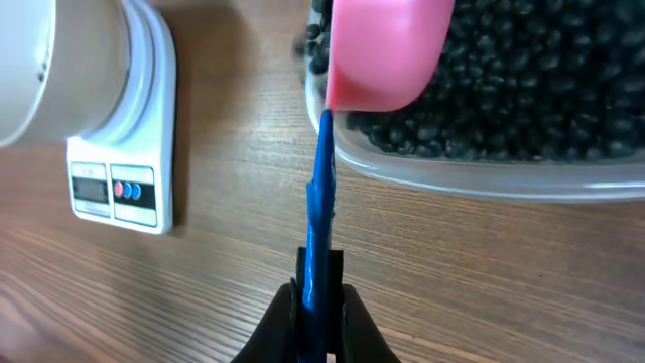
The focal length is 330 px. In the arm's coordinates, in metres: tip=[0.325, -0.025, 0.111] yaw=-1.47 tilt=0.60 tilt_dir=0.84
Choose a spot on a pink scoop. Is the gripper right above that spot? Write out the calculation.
Pink scoop: at (388, 31)
Where the gripper would land: (402, 236)
Gap right in the picture: about 0.016 m, ignoring height (the point only appears left of the landing spot because of the viewpoint)
Gap up in the picture: about 0.085 m
Picture right, in the arm's axes = (cos(yaw), sin(yaw)) = (cos(-1.47), sin(-1.47)) = (0.101, -0.995)
Picture up, in the arm's axes = (-sin(yaw), cos(yaw)) = (0.995, 0.101)
Move = gap right * picture right + gap up * picture up = 0.016 * (0.101, -0.995) + 0.085 * (0.995, 0.101) = (0.086, -0.007) m
Target = tip + move = (0.325, -0.025) + (0.086, -0.007) = (0.411, -0.032) m
Length of the move = sqrt(0.086^2 + (-0.007)^2) = 0.086 m
Lined up (within 0.02 m)? 0.086 >= 0.02, so no
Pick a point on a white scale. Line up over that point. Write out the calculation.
White scale: at (119, 155)
Where the gripper would land: (402, 236)
Gap right in the picture: about -0.259 m
Gap up in the picture: about 0.058 m
Picture right, in the arm's axes = (cos(yaw), sin(yaw)) = (cos(-1.47), sin(-1.47)) = (0.101, -0.995)
Picture up, in the arm's axes = (-sin(yaw), cos(yaw)) = (0.995, 0.101)
Move = gap right * picture right + gap up * picture up = -0.259 * (0.101, -0.995) + 0.058 * (0.995, 0.101) = (0.032, 0.264) m
Target = tip + move = (0.325, -0.025) + (0.032, 0.264) = (0.357, 0.239) m
Length of the move = sqrt(0.032^2 + 0.264^2) = 0.266 m
Already lined up (within 0.02 m)? 0.266 >= 0.02, so no
